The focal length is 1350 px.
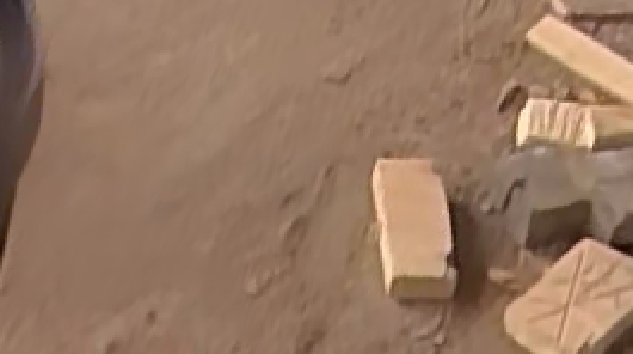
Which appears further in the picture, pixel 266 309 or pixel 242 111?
pixel 242 111

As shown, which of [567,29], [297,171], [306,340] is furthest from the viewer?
[567,29]

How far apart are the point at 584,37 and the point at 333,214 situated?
288 millimetres

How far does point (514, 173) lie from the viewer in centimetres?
90.2

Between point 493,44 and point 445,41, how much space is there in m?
0.037

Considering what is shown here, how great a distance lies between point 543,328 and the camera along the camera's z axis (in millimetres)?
812

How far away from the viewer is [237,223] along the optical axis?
88.7 centimetres

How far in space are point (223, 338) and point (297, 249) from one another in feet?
0.268

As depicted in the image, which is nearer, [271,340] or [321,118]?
[271,340]

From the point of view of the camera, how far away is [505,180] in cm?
90.3

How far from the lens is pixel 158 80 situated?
101.4cm

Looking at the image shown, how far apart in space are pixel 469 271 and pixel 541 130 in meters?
0.147

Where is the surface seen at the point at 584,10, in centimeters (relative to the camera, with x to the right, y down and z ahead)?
(21.7, -13.4, 107.8)

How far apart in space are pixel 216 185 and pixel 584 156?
0.250 meters

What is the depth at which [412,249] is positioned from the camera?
2.761 feet

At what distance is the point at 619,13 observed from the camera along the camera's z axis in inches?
41.95

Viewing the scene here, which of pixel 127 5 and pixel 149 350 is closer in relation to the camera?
pixel 149 350

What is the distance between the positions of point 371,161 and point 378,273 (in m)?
0.102

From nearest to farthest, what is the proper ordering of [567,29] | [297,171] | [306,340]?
1. [306,340]
2. [297,171]
3. [567,29]

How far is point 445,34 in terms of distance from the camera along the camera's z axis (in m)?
1.038

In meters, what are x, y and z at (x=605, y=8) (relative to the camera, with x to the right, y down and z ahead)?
(0.233, -0.136, 1.073)

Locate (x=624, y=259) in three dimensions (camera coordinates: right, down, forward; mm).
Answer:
(195, 53, 846)

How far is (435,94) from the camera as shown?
997 mm
